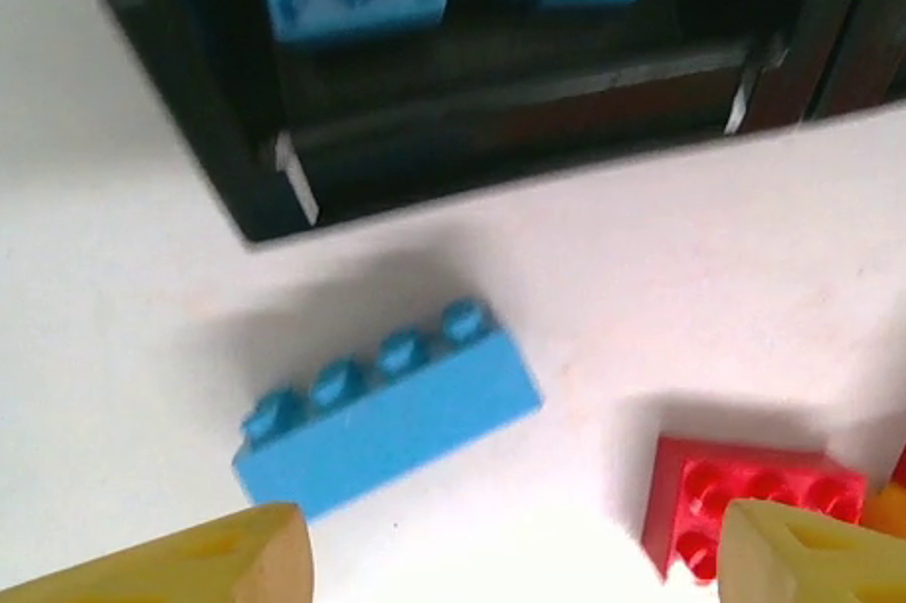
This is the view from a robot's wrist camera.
From the gripper's point of view, is the containers at (521, 117) more than 1 centimetre off center from its aim line? yes
to line up with the long blue lego at (386, 410), should the gripper go left or right? left
The long blue lego at (386, 410) stays where it is. Does the containers at (521, 117) need to move up or down in the image to get there? down
